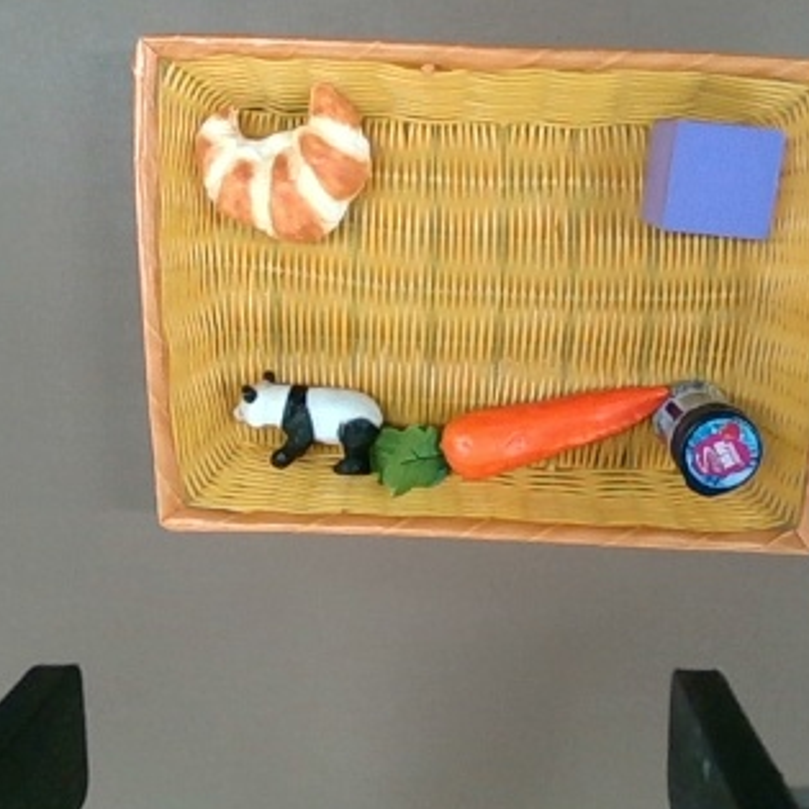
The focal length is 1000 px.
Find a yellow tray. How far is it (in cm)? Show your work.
Location: (491, 276)
Edge pixels: (478, 536), (494, 51)
Apparent size = sqrt((494 - 478)^2 + (536 - 51)^2) = 485 px
Physical size ≈ 27.8 cm
Depth = focal length * physical size / apparent size = 1000 * 27.8 / 485 = 57.3 cm
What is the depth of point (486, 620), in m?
0.666
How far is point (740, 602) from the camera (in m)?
0.662
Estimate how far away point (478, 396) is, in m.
0.634
